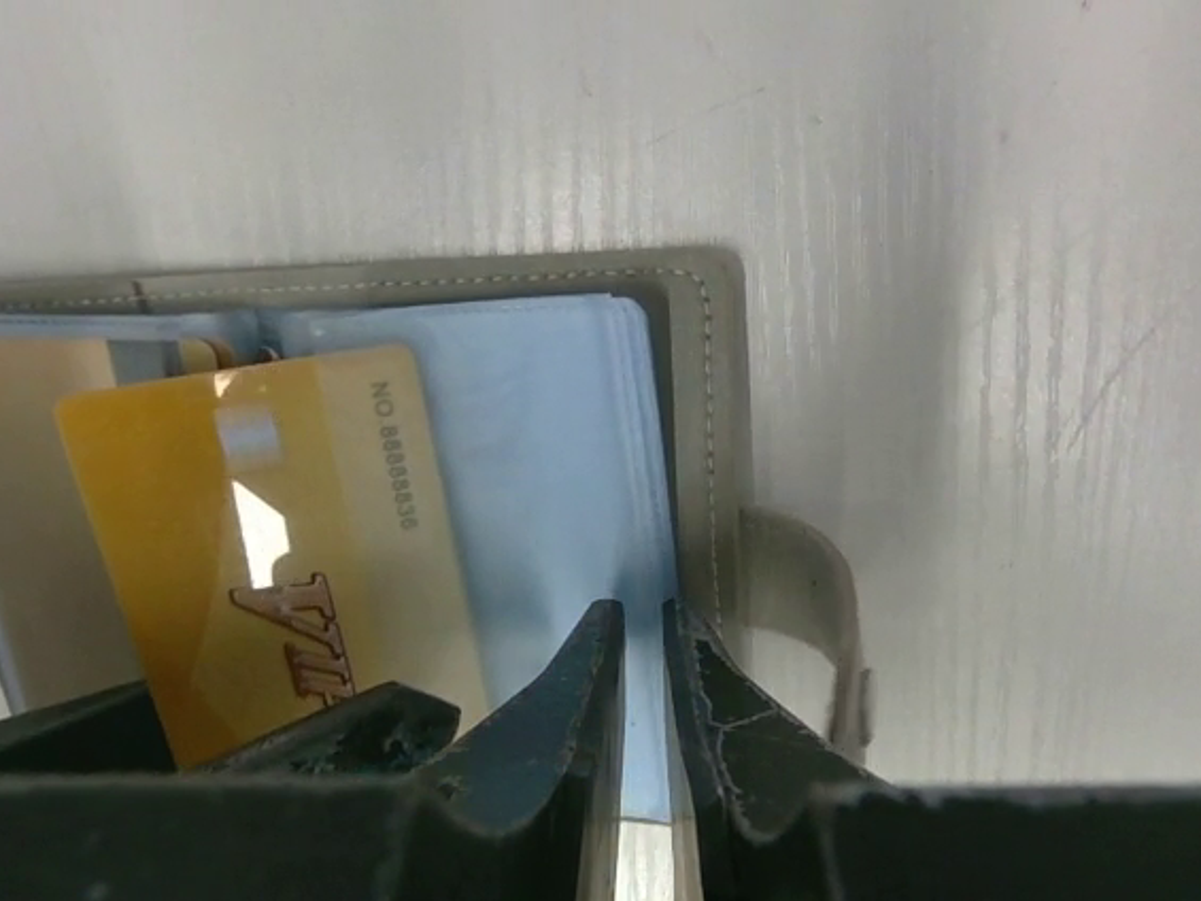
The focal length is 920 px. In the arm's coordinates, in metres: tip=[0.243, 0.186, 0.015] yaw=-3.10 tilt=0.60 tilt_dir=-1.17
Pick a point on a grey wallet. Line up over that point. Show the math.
Grey wallet: at (764, 572)
Where the gripper would land: (651, 596)
Offset right in the image ≈ 0.018 m
Offset up in the image ≈ 0.005 m
Image right, in the arm's axes = (cos(yaw), sin(yaw)) = (cos(-3.10), sin(-3.10)) = (-0.999, -0.042)
Image up, in the arm's axes = (-sin(yaw), cos(yaw)) = (0.042, -0.999)
Move = offset right × image right + offset up × image up = 0.018 × (-0.999, -0.042) + 0.005 × (0.042, -0.999) = (-0.018, -0.006) m
New position = tip + move = (0.243, 0.186) + (-0.018, -0.006) = (0.225, 0.180) m
Length of the move = √((-0.018)² + (-0.006)²) = 0.019 m
Lined up already (within 0.02 m)? 0.019 < 0.02, so yes
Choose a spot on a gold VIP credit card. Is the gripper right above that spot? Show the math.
Gold VIP credit card: at (258, 477)
Where the gripper would land: (651, 596)
Offset right in the image ≈ -0.066 m
Offset up in the image ≈ 0.020 m
Image right, in the arm's axes = (cos(yaw), sin(yaw)) = (cos(-3.10), sin(-3.10)) = (-0.999, -0.042)
Image up, in the arm's axes = (-sin(yaw), cos(yaw)) = (0.042, -0.999)
Move = offset right × image right + offset up × image up = -0.066 × (-0.999, -0.042) + 0.020 × (0.042, -0.999) = (0.067, -0.017) m
New position = tip + move = (0.243, 0.186) + (0.067, -0.017) = (0.310, 0.169) m
Length of the move = √(0.067² + (-0.017)²) = 0.069 m
Lined up (within 0.02 m)? 0.069 ≥ 0.02, so no
